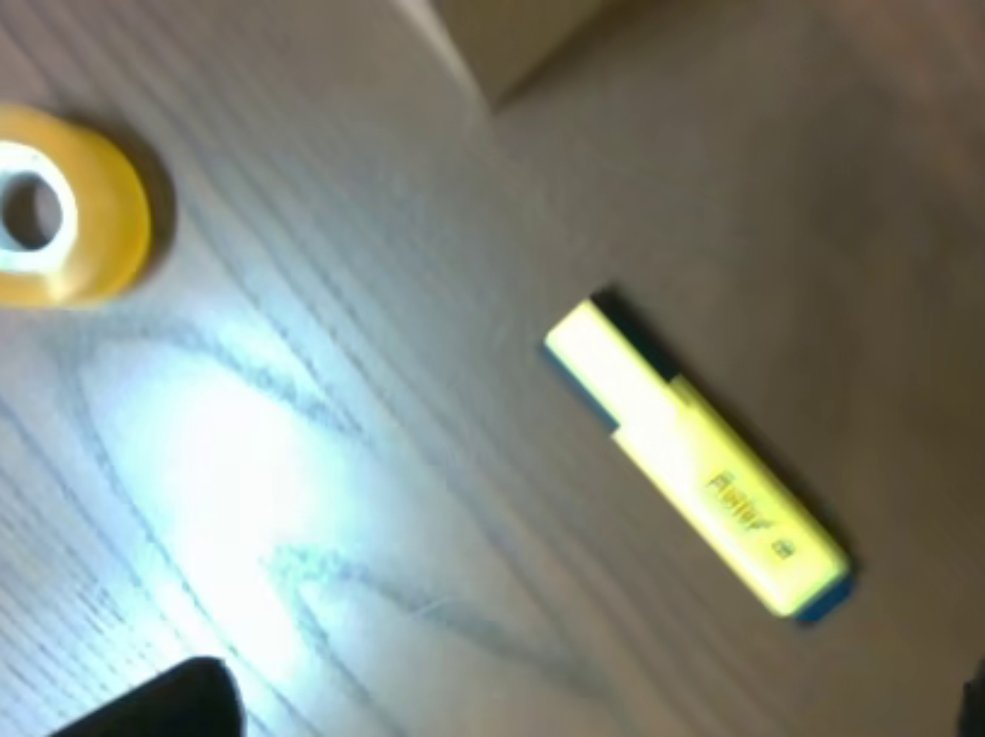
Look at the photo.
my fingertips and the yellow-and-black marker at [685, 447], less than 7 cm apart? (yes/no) No
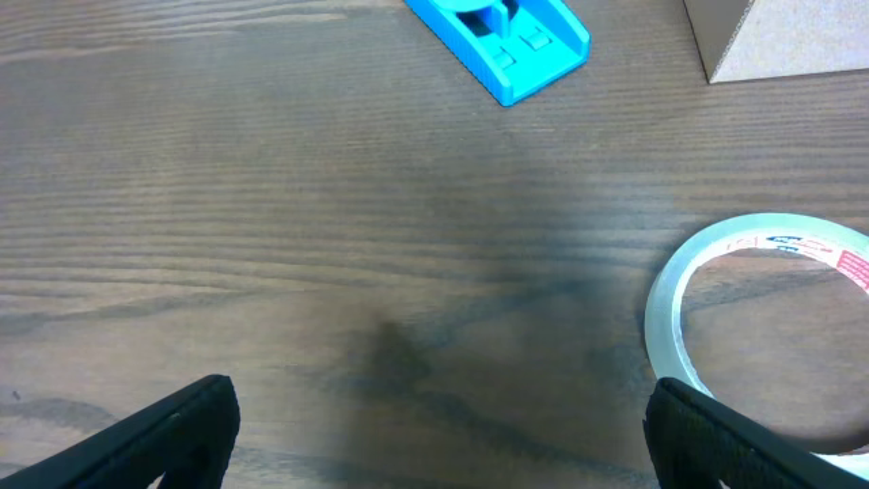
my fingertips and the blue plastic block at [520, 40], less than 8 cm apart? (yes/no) No
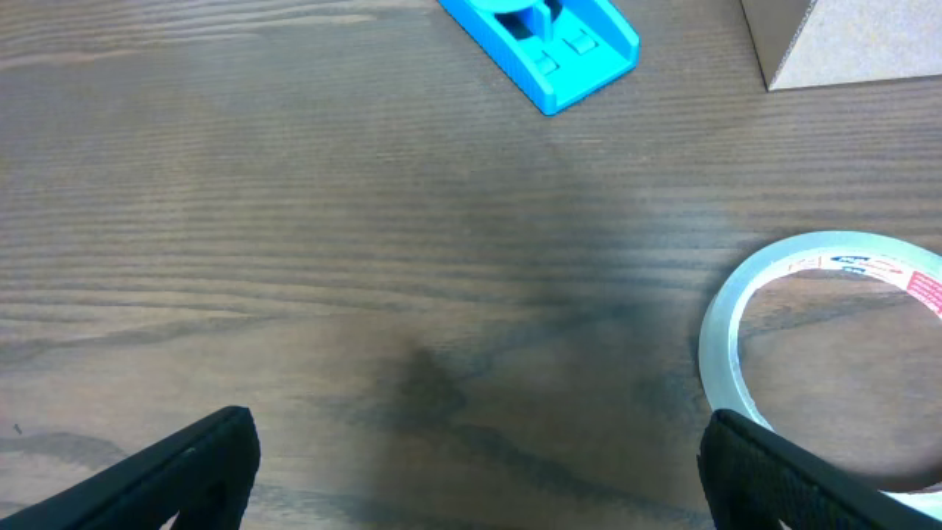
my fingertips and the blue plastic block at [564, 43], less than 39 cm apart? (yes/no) Yes
